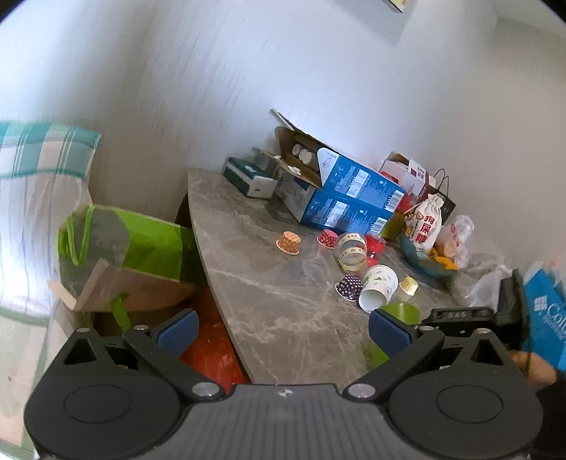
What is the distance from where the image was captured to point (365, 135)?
3.028 feet

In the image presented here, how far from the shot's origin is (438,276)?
78.8 cm

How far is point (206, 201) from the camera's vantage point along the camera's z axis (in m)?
0.582

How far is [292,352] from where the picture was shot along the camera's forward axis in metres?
0.314

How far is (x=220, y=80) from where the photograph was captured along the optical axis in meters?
0.619

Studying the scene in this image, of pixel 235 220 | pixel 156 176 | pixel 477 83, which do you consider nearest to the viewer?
pixel 235 220

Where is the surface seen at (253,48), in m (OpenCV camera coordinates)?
(-0.084, -0.583, 0.591)

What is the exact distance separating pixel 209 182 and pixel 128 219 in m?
0.340

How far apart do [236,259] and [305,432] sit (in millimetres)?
404

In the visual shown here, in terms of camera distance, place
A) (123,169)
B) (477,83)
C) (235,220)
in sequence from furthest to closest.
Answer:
(477,83) > (123,169) > (235,220)

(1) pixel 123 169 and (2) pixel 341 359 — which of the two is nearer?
(2) pixel 341 359

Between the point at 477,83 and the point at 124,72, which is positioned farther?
the point at 477,83

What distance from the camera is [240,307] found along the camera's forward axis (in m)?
0.347

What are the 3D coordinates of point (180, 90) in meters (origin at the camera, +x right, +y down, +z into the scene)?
(-0.282, -0.446, 0.590)

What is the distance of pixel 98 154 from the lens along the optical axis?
0.584m

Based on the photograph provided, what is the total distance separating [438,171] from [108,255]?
4.512ft

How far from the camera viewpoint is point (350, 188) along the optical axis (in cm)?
68.2

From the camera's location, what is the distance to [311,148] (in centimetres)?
70.9

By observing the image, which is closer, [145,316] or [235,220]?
[145,316]

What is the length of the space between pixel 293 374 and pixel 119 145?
0.727 m

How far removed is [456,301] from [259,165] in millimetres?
797

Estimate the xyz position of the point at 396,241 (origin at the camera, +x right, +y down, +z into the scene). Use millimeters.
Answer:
(446, -39, 977)

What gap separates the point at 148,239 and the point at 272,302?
0.230m
